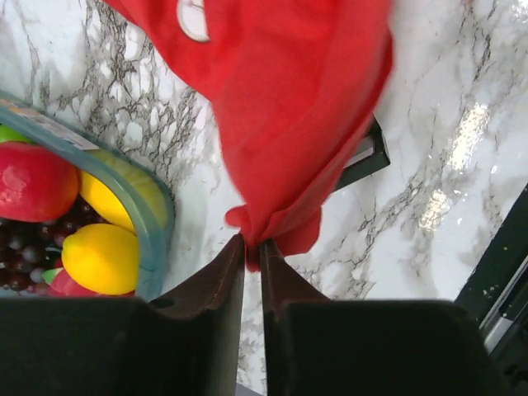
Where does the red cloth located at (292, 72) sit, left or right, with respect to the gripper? right
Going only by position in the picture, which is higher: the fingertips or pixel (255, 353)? the fingertips
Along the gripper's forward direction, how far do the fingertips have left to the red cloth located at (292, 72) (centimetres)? 12.6
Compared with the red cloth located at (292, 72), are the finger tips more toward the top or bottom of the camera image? bottom
